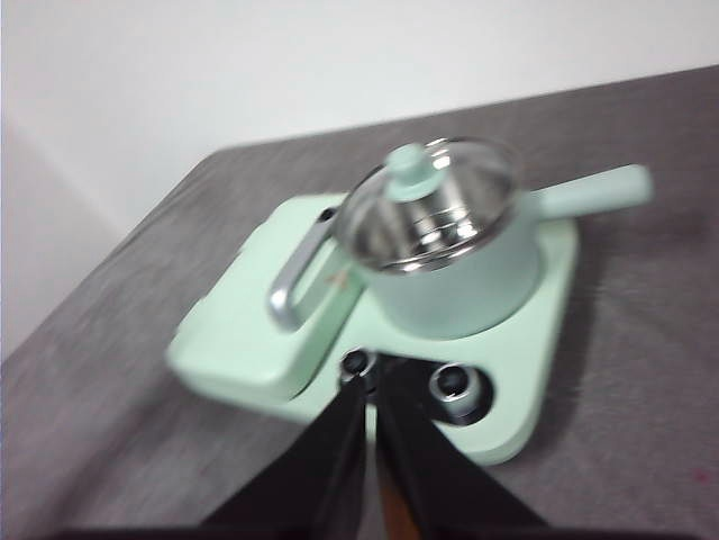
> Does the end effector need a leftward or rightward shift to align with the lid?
Right.
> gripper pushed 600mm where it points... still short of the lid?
No.
